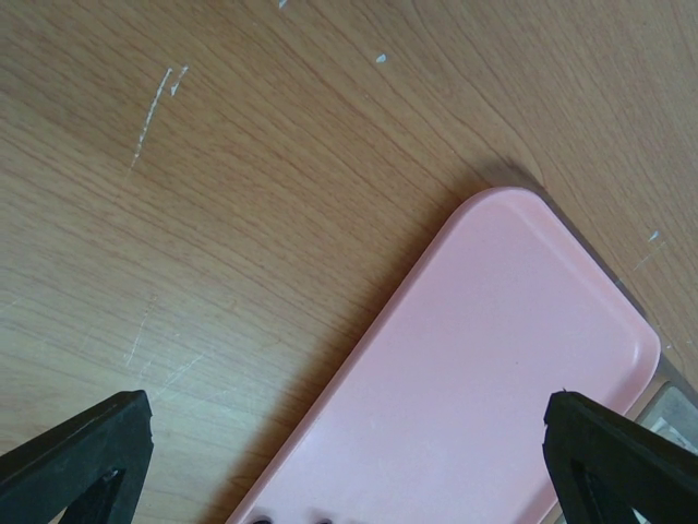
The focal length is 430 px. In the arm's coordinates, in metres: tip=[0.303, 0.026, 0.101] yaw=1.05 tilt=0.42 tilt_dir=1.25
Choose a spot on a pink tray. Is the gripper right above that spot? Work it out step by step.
Pink tray: pixel (491, 361)
Spot straight below the gripper: (259, 280)
Offset right in the picture: about 0.125 m
Offset up in the picture: about -0.069 m
Picture right, in the arm's axes = (cos(yaw), sin(yaw)) = (cos(1.05), sin(1.05)) = (0.498, 0.867)
Picture up, in the arm's axes = (-sin(yaw), cos(yaw)) = (-0.867, 0.498)
Move = offset right * picture right + offset up * picture up = 0.125 * (0.498, 0.867) + (-0.069) * (-0.867, 0.498) = (0.122, 0.074) m
New position = tip + move = (0.303, 0.026) + (0.122, 0.074) = (0.425, 0.100) m
Distance to move = sqrt(0.122^2 + 0.074^2) = 0.143 m
Lined up (within 0.02 m)? 0.143 >= 0.02, so no
